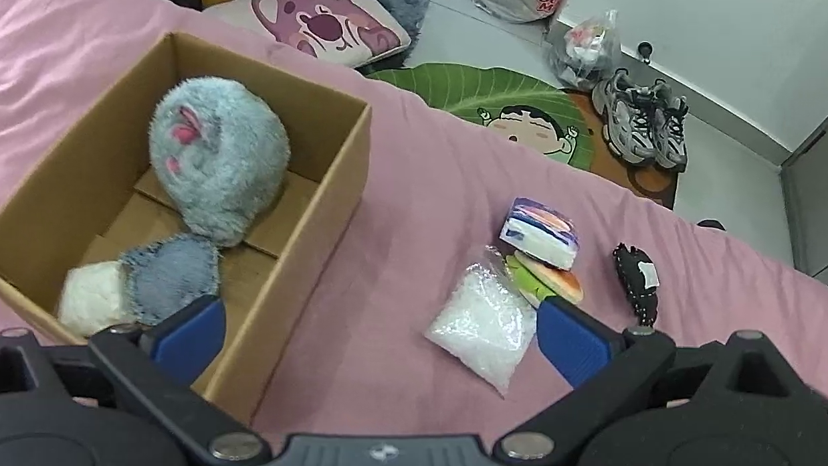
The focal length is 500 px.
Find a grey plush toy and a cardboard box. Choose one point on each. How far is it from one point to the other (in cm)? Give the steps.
Grey plush toy: at (218, 144), depth ≈ 28.3 cm
Cardboard box: at (91, 201), depth ≈ 28.8 cm
Gap in the image plane ≈ 10.1 cm
Depth gap = 28.8 − 28.3 = 0.5 cm
Distance = √(gap in the image plane² + depth gap²) = √(10.1² + 0.5²) = 10.1 cm
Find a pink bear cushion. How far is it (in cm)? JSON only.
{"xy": [326, 14], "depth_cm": 102.9}
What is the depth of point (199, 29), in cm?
42.4
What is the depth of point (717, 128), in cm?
125.8
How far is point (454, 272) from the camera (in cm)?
34.5
